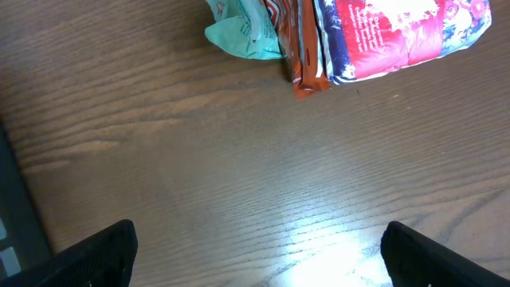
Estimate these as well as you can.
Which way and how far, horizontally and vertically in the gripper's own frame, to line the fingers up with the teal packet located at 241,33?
Left: 12 mm and up: 60 mm

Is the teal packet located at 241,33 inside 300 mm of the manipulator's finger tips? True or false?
True

